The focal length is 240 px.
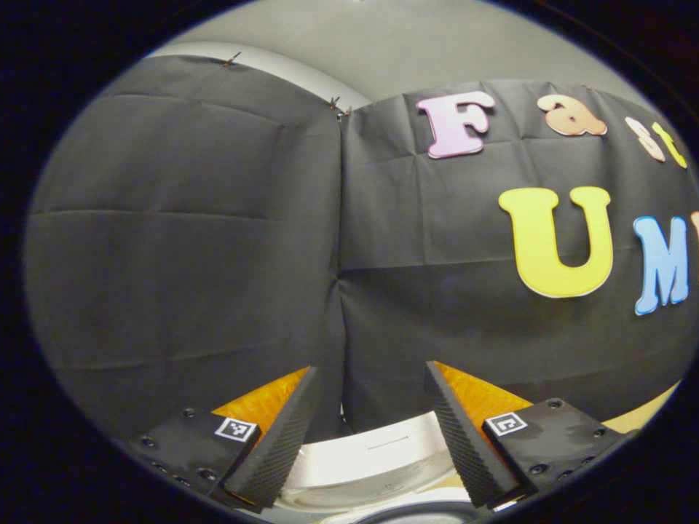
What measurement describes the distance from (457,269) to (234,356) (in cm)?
65.0

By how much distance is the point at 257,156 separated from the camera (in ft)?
2.005

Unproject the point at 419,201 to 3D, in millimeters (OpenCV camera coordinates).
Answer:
(212, -210, 664)

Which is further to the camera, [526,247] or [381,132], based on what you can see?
[381,132]

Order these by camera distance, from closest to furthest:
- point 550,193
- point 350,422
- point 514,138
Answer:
point 550,193
point 514,138
point 350,422

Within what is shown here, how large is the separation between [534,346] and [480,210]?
44.6cm

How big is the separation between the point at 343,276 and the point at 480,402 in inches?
28.05

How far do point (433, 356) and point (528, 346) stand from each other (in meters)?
0.276

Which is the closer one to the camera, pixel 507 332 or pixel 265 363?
pixel 507 332

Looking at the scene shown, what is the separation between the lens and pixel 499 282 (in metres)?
0.497

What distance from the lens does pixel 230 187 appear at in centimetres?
55.2

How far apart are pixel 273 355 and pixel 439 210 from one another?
0.675 meters

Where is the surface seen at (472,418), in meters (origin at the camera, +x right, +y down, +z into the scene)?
(0.052, 0.078, 0.068)

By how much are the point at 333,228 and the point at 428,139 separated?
498 mm

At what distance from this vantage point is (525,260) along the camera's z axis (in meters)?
0.459

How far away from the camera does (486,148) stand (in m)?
0.544

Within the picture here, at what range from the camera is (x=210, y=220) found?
0.512 metres

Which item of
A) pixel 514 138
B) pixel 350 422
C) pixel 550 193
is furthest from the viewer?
pixel 350 422

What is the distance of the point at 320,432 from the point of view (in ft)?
2.037

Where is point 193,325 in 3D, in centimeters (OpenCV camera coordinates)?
(-38.5, 17.2, 45.4)

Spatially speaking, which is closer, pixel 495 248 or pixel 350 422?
pixel 495 248

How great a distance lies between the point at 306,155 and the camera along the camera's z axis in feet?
2.464

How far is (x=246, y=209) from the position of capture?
0.588 m
